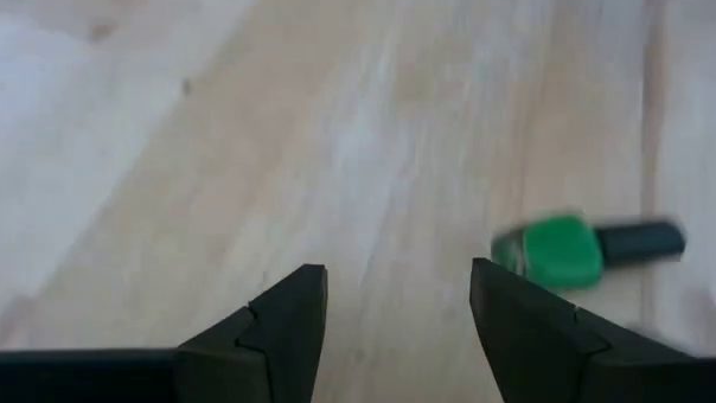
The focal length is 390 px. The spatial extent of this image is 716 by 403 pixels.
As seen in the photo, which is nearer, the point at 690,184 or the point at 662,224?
the point at 662,224

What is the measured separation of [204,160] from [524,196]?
0.402 feet

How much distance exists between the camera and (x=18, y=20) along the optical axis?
0.168m

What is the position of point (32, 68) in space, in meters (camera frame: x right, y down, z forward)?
(-0.133, -0.055, 0.157)

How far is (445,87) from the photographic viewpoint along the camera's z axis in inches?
6.65

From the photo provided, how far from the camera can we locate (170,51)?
16.6 centimetres

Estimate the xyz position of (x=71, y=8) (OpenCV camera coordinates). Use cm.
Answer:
(-12.9, -8.7, 17.3)

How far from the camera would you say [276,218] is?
0.446 feet

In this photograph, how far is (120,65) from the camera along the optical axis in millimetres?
161

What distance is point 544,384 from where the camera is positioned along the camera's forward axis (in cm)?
7.0

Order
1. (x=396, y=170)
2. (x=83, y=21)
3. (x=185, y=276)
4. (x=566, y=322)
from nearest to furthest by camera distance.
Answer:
1. (x=566, y=322)
2. (x=185, y=276)
3. (x=396, y=170)
4. (x=83, y=21)

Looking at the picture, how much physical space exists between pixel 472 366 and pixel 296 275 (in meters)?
0.067

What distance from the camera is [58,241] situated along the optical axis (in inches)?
4.99

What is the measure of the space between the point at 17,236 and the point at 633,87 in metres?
0.256

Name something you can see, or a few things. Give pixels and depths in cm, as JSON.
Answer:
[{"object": "green bottle", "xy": [567, 250], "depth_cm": 12.1}]

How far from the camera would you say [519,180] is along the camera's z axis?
0.150m

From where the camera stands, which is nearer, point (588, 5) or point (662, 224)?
point (662, 224)

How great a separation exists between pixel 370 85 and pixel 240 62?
57mm
